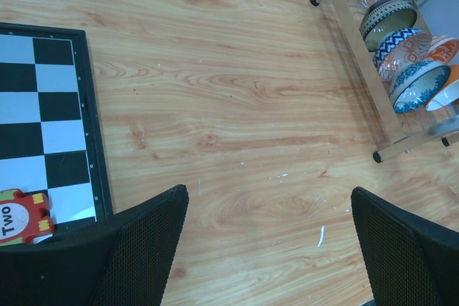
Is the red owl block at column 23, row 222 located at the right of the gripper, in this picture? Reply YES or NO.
NO

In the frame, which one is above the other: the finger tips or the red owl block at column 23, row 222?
the finger tips

